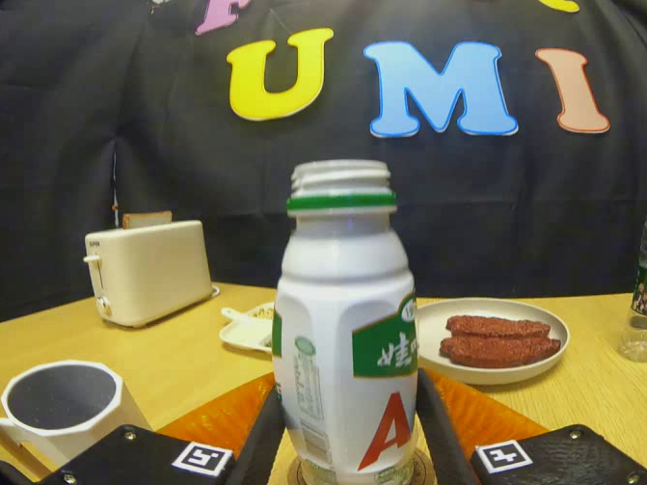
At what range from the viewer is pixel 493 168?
604mm

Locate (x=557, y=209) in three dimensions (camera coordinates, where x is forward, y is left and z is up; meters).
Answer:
(0.563, -0.519, 0.089)

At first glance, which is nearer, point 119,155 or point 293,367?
point 293,367

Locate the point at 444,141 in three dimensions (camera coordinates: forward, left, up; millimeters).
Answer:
(632, -264, 261)

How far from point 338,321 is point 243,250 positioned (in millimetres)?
792

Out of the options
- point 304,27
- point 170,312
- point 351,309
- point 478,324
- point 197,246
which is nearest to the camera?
point 351,309

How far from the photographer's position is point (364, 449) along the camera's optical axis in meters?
0.097

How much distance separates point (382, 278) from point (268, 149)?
763 millimetres

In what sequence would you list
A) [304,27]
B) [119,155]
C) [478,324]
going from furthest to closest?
1. [119,155]
2. [304,27]
3. [478,324]

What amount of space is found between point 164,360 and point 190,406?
0.119 metres

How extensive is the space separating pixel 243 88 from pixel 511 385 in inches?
37.87

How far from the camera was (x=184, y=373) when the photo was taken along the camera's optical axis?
290 mm

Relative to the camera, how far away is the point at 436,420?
3.55 inches

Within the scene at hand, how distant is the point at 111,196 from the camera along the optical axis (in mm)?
1036

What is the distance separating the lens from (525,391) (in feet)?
0.640

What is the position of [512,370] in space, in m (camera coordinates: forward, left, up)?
(0.194, -0.144, -0.114)

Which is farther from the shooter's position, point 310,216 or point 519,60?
point 519,60

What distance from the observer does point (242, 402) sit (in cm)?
10.8

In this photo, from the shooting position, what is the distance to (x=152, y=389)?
0.833 feet

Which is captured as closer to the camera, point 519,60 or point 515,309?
point 515,309

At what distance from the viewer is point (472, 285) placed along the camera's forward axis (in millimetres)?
654

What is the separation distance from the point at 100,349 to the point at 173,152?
78.2 cm

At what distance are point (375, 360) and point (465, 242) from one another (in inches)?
24.64
